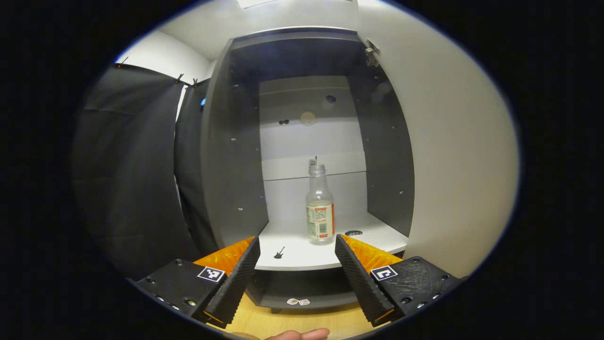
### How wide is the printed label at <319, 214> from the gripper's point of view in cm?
about 5.9cm

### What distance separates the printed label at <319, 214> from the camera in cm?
about 30.4cm

